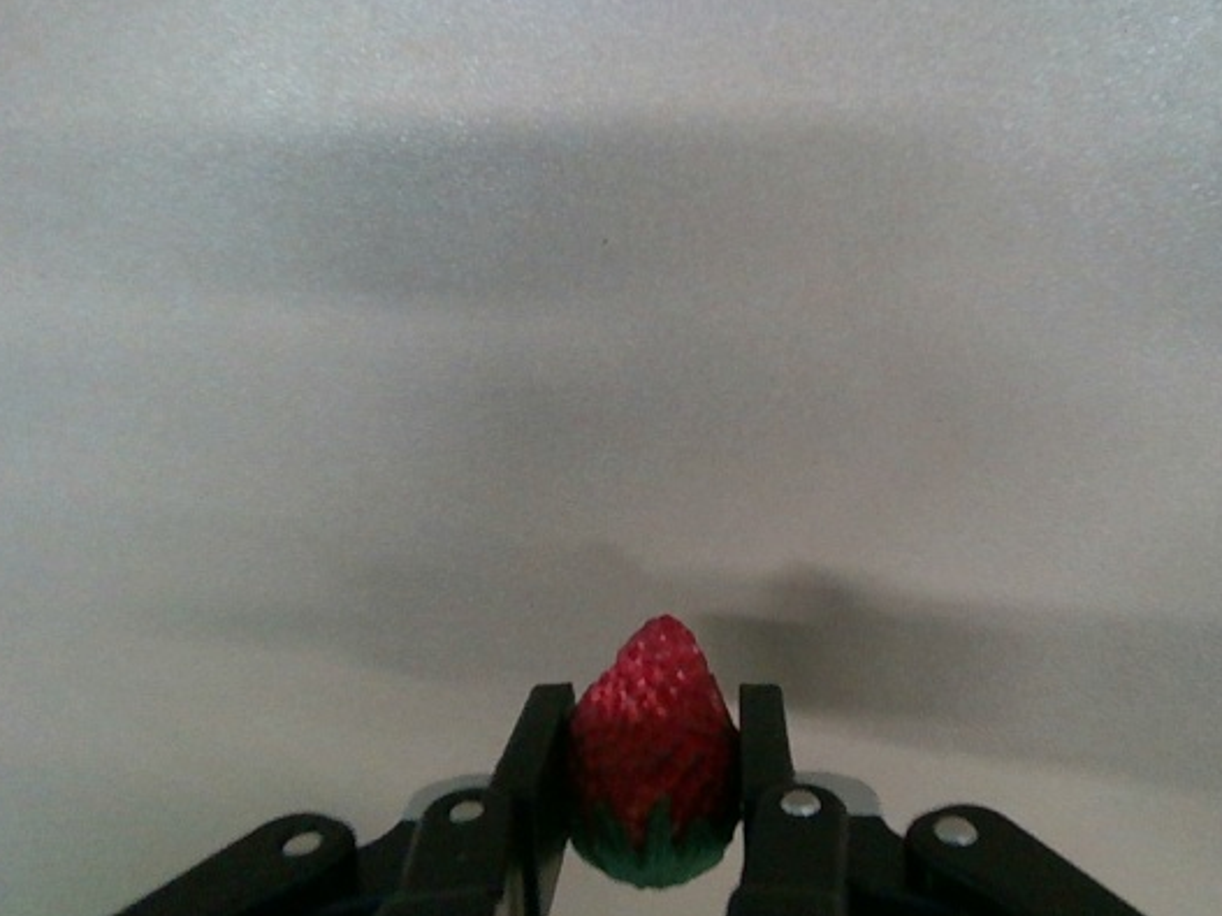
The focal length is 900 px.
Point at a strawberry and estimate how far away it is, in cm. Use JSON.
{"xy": [655, 740], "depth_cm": 13.7}
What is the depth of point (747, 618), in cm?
18.1
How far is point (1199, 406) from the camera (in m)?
0.152
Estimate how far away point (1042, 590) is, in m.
0.167
